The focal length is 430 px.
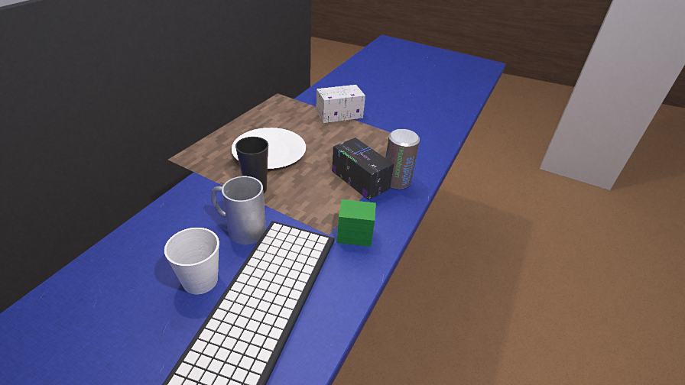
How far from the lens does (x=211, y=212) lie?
0.863m

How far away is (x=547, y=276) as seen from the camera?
197.6 centimetres

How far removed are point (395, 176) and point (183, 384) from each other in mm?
569

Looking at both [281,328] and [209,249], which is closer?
[281,328]

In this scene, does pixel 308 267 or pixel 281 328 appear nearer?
pixel 281 328

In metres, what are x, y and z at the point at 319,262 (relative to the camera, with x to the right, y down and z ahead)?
(-0.040, 0.125, 0.760)

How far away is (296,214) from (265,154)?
13.6 centimetres

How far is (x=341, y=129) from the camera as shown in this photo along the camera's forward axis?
1.141 metres

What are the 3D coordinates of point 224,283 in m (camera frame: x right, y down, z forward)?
(-0.203, 0.156, 0.730)

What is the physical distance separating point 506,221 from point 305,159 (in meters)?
1.579

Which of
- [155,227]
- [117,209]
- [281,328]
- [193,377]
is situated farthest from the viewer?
[117,209]

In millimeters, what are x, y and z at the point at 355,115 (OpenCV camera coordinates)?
(37, -213, 1181)

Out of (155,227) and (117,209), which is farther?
(117,209)

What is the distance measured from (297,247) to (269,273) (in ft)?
0.253

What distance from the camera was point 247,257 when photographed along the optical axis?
760mm

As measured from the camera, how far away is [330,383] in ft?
2.042

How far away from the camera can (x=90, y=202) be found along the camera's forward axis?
1145 millimetres

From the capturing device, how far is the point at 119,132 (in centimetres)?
115.4

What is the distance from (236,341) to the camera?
632 mm

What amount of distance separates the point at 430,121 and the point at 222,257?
713mm

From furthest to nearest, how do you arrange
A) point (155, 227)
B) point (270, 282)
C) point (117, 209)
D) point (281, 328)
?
point (117, 209) → point (155, 227) → point (270, 282) → point (281, 328)

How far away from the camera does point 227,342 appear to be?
62.7cm

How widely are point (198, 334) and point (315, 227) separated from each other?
0.992 ft
